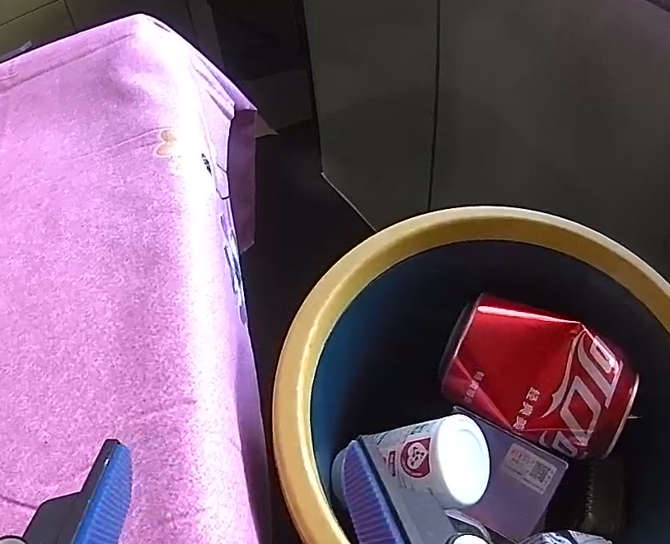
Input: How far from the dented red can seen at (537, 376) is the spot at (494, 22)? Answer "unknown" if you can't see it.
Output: 45.2cm
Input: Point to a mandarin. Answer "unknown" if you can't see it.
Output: unknown
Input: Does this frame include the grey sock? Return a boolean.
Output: false
